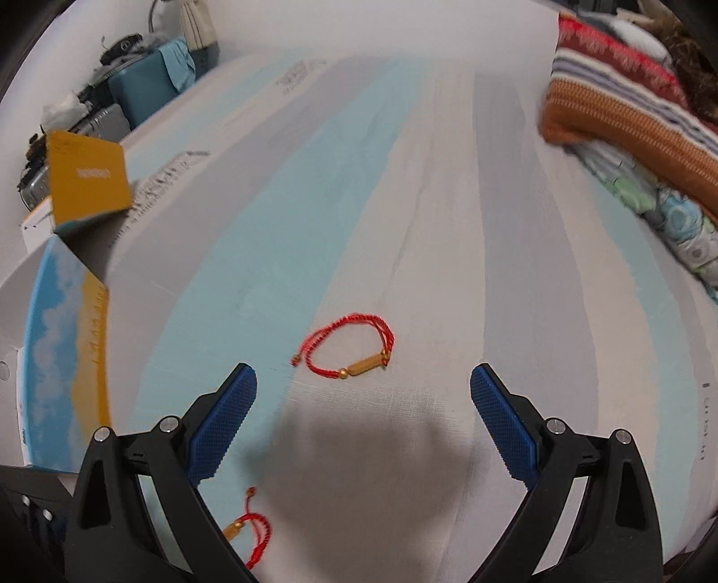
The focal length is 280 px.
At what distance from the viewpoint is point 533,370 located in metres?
0.213

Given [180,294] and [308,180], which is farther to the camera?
[308,180]

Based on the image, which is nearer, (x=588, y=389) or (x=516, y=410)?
(x=516, y=410)

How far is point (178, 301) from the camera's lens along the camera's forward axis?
23.7 centimetres

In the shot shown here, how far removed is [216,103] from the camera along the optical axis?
54.8cm

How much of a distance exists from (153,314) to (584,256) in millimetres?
543

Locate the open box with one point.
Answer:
(67,332)

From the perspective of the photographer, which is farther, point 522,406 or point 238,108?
point 238,108

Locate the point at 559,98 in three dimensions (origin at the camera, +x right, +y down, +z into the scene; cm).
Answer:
(44.5, -44.9, 40.0)

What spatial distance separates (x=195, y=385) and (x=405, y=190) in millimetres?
326

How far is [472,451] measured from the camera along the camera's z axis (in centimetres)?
17.8

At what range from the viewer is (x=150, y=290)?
24.1cm

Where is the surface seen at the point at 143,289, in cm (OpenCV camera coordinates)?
(-25.8, -0.4, 24.2)

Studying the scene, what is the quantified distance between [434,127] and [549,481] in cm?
56.3

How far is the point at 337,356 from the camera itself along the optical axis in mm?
215

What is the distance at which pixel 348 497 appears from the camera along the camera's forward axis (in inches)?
6.27

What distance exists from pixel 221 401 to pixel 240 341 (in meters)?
0.151

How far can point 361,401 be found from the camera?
0.198m
